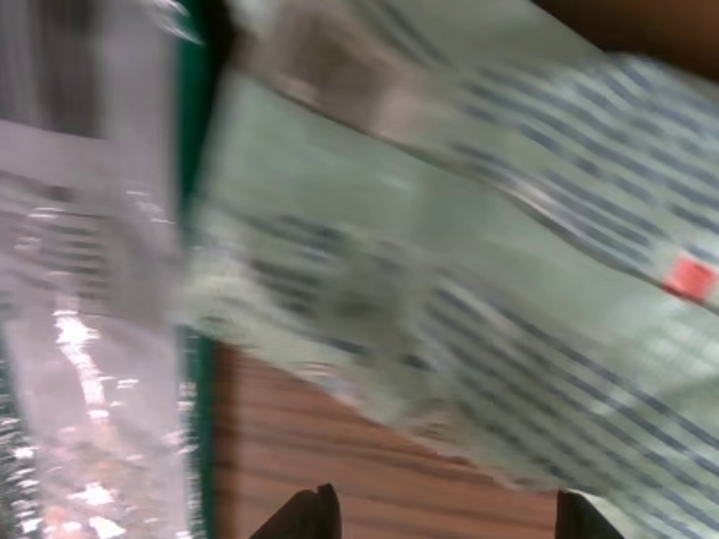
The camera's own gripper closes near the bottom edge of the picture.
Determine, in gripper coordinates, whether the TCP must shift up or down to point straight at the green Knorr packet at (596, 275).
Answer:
Move the gripper up.
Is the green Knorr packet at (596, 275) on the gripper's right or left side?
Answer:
Pretty sure it's right.
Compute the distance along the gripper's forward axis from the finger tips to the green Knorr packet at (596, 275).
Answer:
Roughly 1.1 centimeters ahead of the tips.
